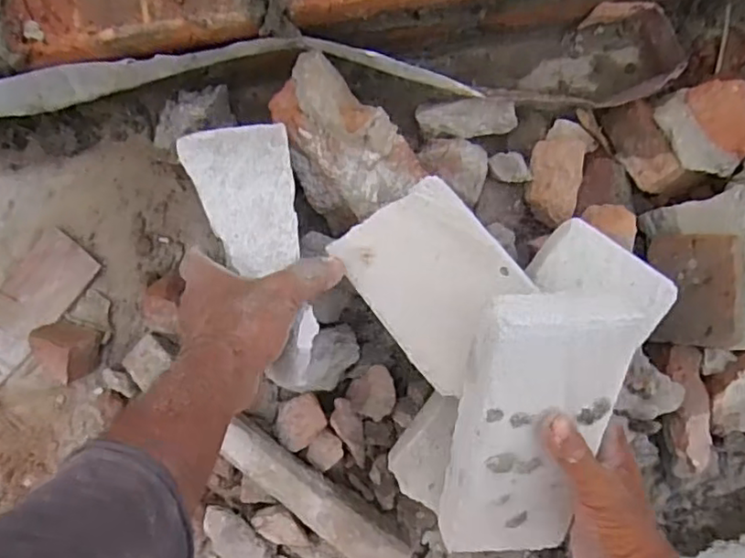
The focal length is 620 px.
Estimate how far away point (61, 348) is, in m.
0.528
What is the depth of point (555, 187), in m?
0.524
